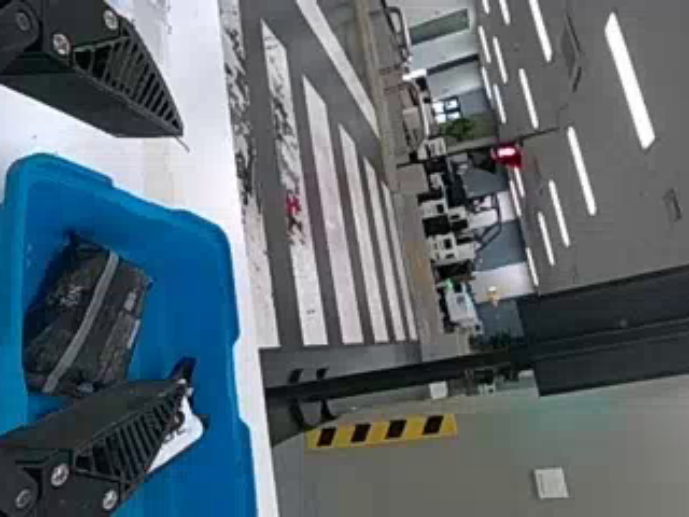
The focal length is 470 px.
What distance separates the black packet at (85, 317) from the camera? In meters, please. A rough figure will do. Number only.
0.35

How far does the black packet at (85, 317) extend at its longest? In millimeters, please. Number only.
112

